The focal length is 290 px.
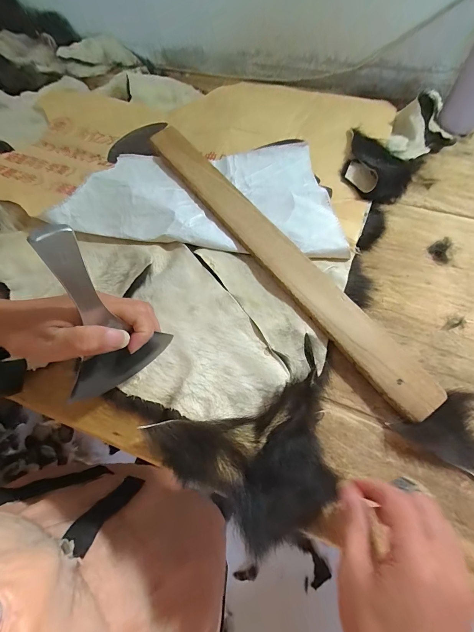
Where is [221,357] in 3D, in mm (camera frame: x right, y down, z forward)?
(-16, 44, 308)

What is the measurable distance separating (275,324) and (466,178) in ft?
1.230

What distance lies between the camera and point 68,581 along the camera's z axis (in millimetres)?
224

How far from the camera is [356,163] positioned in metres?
0.432

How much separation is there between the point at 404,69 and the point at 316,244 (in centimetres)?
40.6

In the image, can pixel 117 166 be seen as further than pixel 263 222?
Yes

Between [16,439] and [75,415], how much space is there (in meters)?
1.203

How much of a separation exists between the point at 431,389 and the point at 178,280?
0.285 metres

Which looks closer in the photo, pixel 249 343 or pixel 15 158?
pixel 249 343

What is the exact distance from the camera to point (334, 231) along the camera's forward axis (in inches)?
14.08

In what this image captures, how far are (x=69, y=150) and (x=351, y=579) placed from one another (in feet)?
2.124

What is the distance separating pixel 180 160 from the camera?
41.9 cm

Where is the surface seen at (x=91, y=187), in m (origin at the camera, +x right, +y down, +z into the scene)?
(-0.190, -0.168, 0.384)

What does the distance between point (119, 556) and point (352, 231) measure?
457 mm

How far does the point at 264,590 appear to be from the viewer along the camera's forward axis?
912 mm

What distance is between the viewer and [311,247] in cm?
35.4

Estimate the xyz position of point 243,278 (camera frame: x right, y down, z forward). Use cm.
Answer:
(0.8, -4.5, 35.1)

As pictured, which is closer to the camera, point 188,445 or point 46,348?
point 46,348

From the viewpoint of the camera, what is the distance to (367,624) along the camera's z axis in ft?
0.501

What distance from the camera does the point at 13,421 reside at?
3.882 feet

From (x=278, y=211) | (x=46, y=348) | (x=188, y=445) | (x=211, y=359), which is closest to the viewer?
(x=46, y=348)

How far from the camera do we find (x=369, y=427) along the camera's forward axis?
28.0cm

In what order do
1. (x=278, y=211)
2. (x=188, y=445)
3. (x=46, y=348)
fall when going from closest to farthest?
(x=46, y=348) < (x=188, y=445) < (x=278, y=211)
